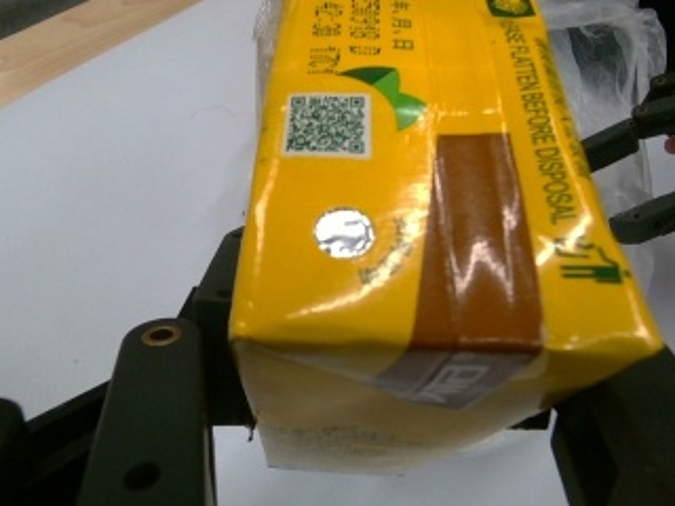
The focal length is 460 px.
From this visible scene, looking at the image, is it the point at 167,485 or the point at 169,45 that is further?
the point at 169,45

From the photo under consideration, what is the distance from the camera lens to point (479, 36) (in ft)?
0.263

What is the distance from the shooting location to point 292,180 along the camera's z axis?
0.063 metres

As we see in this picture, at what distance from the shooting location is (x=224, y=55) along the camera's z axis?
0.347m

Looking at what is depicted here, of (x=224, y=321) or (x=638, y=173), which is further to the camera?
(x=638, y=173)

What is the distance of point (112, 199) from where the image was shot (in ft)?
0.858

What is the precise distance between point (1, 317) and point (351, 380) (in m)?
0.226

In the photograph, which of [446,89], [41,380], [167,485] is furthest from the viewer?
[41,380]

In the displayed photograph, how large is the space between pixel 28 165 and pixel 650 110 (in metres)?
0.362

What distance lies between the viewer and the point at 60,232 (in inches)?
9.56

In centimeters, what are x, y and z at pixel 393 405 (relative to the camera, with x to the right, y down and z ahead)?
(0.9, 2.4, 7.2)

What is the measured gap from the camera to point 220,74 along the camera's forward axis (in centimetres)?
33.5

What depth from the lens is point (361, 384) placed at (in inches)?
2.55

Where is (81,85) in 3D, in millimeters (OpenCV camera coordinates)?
(-173, -113, 297)

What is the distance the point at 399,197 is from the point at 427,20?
38 millimetres

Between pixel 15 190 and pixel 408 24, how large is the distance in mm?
258

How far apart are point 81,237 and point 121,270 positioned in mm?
31

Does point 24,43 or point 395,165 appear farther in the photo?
point 24,43

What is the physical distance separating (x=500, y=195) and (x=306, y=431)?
5.5cm

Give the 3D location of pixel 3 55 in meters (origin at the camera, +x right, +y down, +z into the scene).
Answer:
(-0.241, -0.142, 0.313)

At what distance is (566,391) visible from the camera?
0.068m

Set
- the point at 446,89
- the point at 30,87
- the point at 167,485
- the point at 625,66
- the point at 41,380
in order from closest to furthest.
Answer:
the point at 167,485 < the point at 446,89 < the point at 41,380 < the point at 30,87 < the point at 625,66

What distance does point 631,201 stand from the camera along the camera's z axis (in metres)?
0.310
